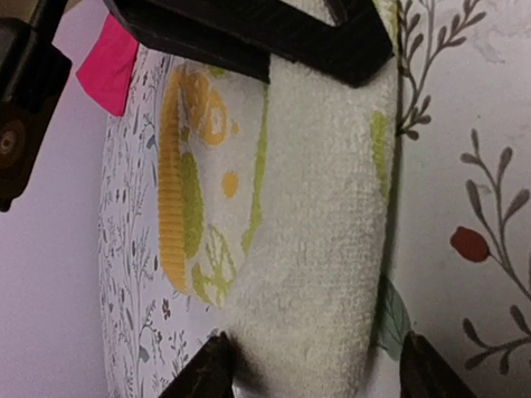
Prompt: How much more must the gripper move forward for its fingers to be level with the towel at (300, 308)?
Response: 6 millimetres

Prompt: How far laterally do the gripper fingers have to travel to be aligned with the towel at (300, 308)?
Response: 4 millimetres left

Prompt: Report the towel at (300, 308)'s offset above or below the gripper's aim line in the gripper's own frame.
Response: 12 millimetres up

